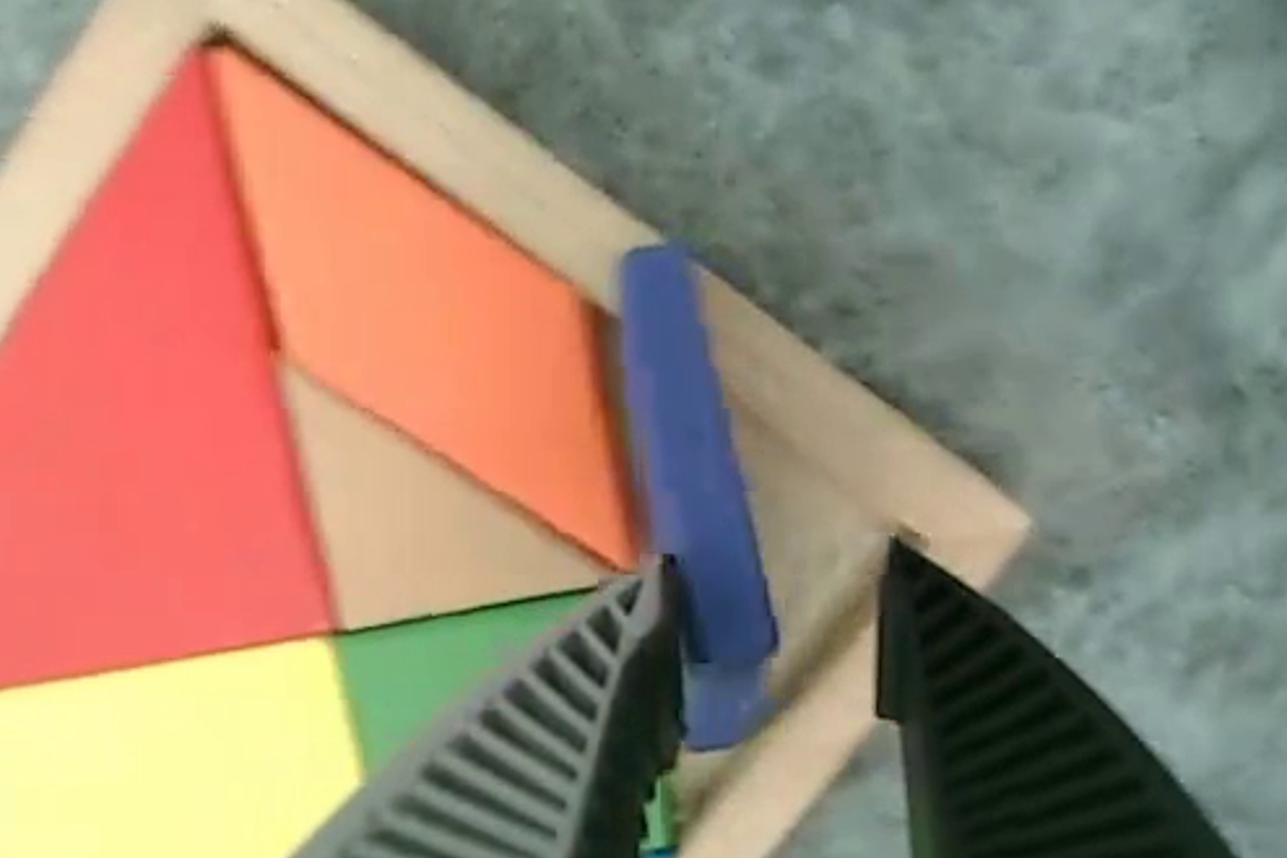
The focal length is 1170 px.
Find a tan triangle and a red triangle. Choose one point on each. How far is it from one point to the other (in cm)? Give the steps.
Tan triangle: at (417, 539), depth ≈ 13.6 cm
Red triangle: at (144, 534), depth ≈ 13.4 cm
Difference in the image plane ≈ 3.0 cm
Depth difference = 13.6 − 13.4 = 0.2 cm
Distance = √(difference in the image plane² + depth difference²) = √(3.0² + 0.2²) = 3.0 cm
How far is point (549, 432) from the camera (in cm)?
13.4
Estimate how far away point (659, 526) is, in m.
0.127
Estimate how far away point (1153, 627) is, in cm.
15.2
